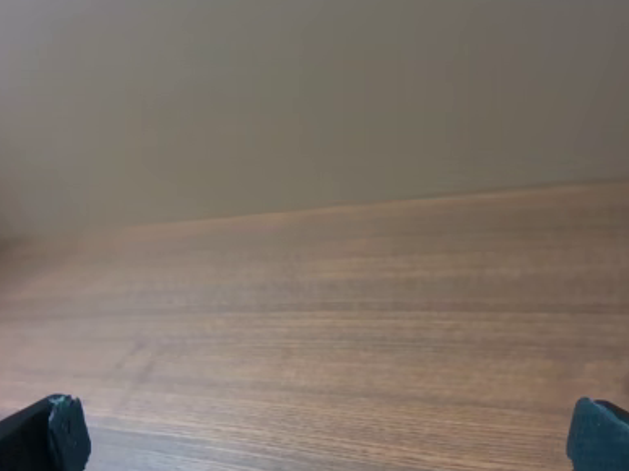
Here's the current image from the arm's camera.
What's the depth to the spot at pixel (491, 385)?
0.344 m
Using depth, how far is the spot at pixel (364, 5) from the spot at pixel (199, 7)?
0.204 m
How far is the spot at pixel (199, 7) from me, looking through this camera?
0.624 m
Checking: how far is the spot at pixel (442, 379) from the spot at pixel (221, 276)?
0.309 m
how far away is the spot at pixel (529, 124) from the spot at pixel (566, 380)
0.315 m
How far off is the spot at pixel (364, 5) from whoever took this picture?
0.555 m
